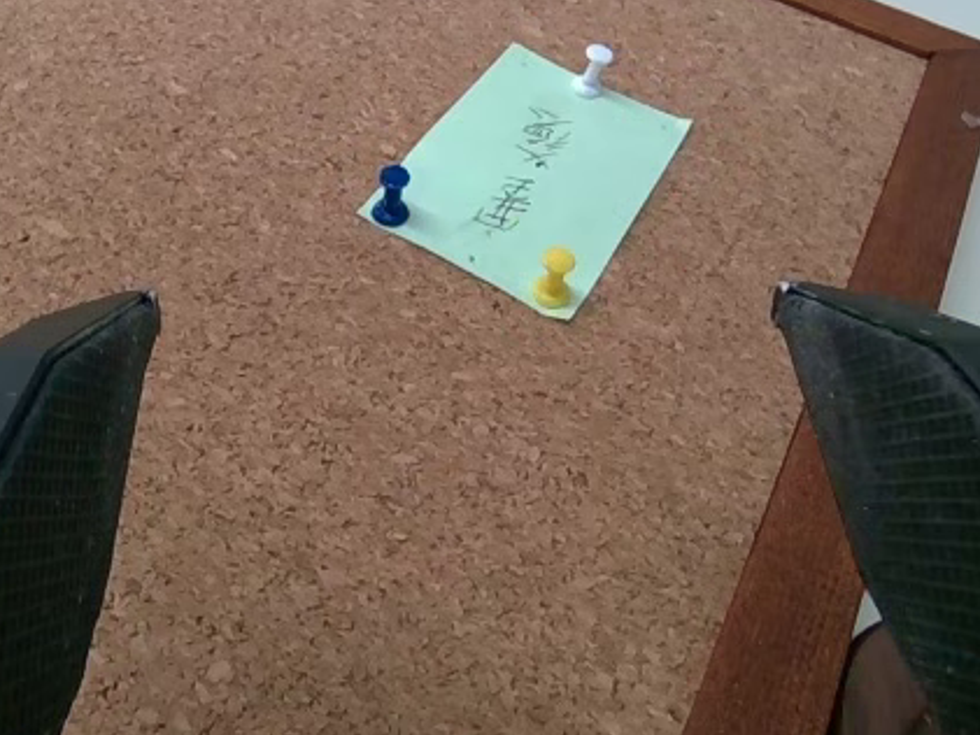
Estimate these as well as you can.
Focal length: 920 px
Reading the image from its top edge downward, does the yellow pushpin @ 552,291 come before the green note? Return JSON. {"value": "no"}
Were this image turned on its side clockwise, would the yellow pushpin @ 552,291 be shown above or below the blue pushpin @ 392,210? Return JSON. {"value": "below"}
